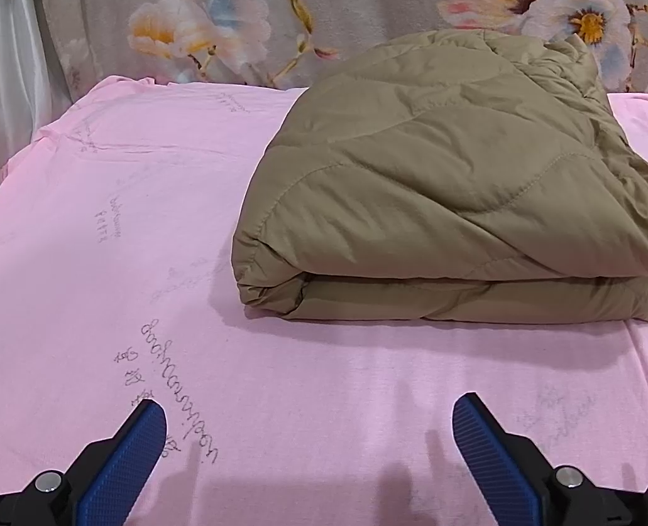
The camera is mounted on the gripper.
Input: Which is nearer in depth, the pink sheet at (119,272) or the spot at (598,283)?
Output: The spot at (598,283)
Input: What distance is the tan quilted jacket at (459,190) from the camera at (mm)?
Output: 149 millimeters
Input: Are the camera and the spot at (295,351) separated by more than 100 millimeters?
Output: Yes
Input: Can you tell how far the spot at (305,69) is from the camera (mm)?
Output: 598 millimeters
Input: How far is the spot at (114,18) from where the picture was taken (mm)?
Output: 540 millimeters
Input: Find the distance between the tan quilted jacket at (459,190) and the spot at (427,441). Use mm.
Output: 102 millimeters
